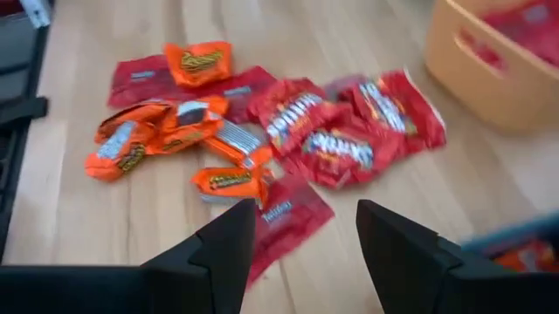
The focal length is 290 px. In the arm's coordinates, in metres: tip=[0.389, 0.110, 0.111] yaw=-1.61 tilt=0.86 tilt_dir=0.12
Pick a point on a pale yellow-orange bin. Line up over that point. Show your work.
Pale yellow-orange bin: at (511, 96)
Where the gripper would land: (323, 256)
Offset right in the image ≈ 0.139 m
Offset up in the image ≈ 0.098 m
Image right, in the arm's axes = (cos(yaw), sin(yaw)) = (cos(-1.61), sin(-1.61)) = (-0.039, -0.999)
Image up, in the arm's axes = (-sin(yaw), cos(yaw)) = (0.999, -0.039)
Move = offset right × image right + offset up × image up = 0.139 × (-0.039, -0.999) + 0.098 × (0.999, -0.039) = (0.092, -0.143) m
Goal = tip + move = (0.389, 0.110) + (0.092, -0.143) = (0.481, -0.033) m
Length of the move = √(0.092² + (-0.143)²) = 0.170 m
Lined up before the move (within 0.02 m)? 0.170 ≥ 0.02, so no
